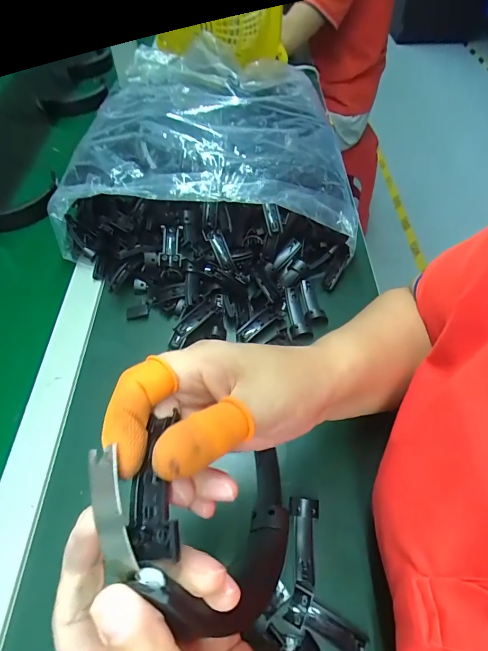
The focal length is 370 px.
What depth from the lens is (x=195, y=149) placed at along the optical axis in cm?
43.6

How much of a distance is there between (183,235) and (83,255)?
0.138 metres

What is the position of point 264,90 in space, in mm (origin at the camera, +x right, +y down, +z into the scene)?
(29, -340, 533)

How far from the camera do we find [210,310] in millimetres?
419

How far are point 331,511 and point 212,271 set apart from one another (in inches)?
10.89

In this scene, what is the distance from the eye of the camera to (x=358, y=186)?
156.1 centimetres

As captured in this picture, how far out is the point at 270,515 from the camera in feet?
0.769

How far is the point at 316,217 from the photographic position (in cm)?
44.4

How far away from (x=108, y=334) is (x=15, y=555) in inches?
8.70

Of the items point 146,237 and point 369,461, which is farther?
point 146,237

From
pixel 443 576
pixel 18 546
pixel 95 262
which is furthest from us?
pixel 95 262

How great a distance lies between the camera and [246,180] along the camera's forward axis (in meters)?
0.419

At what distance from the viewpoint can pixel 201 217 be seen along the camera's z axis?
17.04 inches

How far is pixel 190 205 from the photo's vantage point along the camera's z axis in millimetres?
420

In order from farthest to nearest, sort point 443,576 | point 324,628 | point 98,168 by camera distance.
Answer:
point 98,168, point 324,628, point 443,576

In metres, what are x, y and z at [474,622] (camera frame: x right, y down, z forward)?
(0.109, 0.141, 0.175)

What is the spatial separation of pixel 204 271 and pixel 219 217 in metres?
0.067

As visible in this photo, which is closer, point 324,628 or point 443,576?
point 443,576

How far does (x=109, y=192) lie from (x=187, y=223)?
9.3 cm

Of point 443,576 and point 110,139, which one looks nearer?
point 443,576

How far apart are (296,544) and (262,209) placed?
341 mm

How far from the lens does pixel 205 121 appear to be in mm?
463

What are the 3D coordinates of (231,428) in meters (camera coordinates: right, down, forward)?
(-0.006, 0.045, 0.162)
